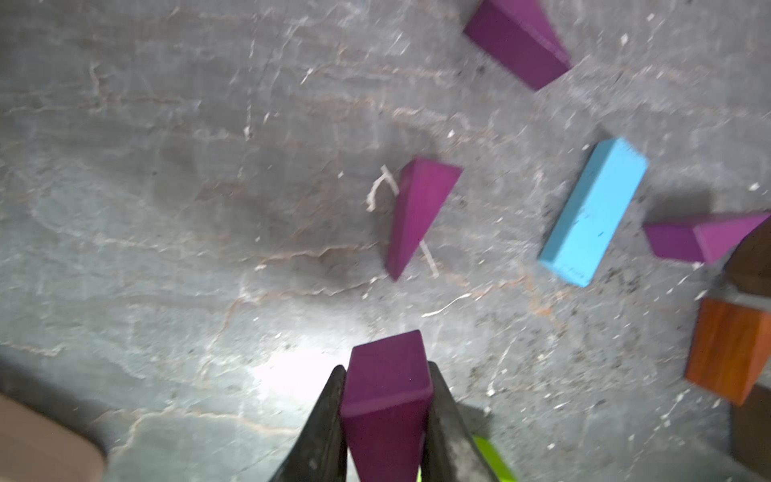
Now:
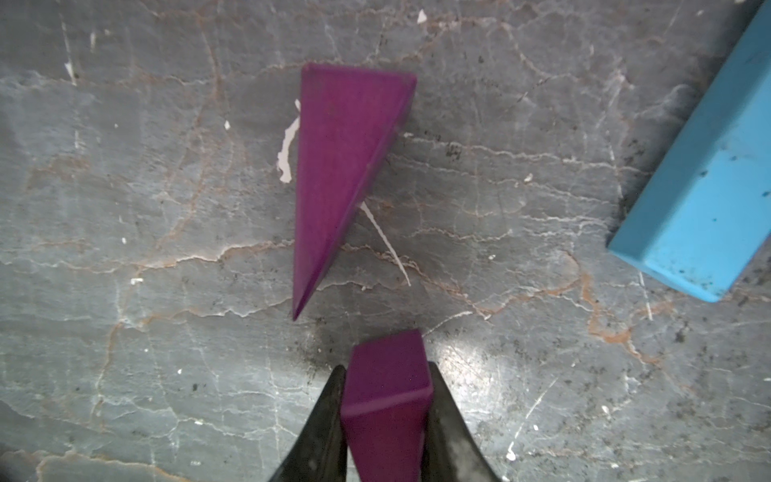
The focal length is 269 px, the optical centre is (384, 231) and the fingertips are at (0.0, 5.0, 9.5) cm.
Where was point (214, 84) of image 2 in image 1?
[336, 152]
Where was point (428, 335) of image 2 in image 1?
[446, 309]
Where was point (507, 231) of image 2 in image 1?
[488, 248]
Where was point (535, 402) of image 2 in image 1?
[503, 353]
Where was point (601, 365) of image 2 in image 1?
[538, 329]
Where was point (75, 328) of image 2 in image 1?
[203, 301]
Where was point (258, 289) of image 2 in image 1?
[344, 276]
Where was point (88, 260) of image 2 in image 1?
[227, 251]
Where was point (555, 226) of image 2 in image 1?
[512, 246]
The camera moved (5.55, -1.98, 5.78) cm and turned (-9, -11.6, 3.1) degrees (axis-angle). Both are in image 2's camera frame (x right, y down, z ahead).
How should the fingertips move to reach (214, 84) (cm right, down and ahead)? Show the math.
In image 1: (336, 152)
Lens distortion: small
With the camera's turn undone = (336, 152) rotated by (9, 11.6, -3.1) degrees = (384, 107)
Parallax in x = 384 − 214 = 170 px
Pixels from centre = 384 − 384 = 0 px
Depth = (focal length × move right − pixels from centre × move ahead) ÷ parallax = (269 × 5.55 − 0 × 5.78) ÷ 170 = (1492.95 − 0) ÷ 170 = 1492.95 ÷ 170 = 8.8 cm
Right of the camera ≈ -5.6 cm
Down from the camera ≈ -4.5 cm
From the fingertips = (right, down, depth) − fingertips = (-5.6, -4.5, 8.8) − (0.0, 5.0, 9.5) = (-5.6, -9.5, -0.7) cm
Between the fingers? no
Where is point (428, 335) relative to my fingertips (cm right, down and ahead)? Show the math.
In image 1: (446, 309)
Lens distortion: small
With the camera's turn undone = (446, 309) rotated by (9, 11.6, -3.1) degrees = (507, 264)
Parallax in x = 507 − 428 = 79 px
Pixels from centre = 507 − 384 = 123 px
Depth = (focal length × move right − pixels from centre × move ahead) ÷ parallax = (269 × 5.55 − 123 × 5.78) ÷ 79 = (1492.95 − 710.94) ÷ 79 = 782.01 ÷ 79 = 9.9 cm
Right of the camera ≈ 1.6 cm
Down from the camera ≈ 3.6 cm
From the fingertips = (right, down, depth) − fingertips = (1.6, 3.6, 9.9) − (0.0, 5.0, 9.5) = (1.6, -1.4, 0.4) cm
Between the fingers? maybe
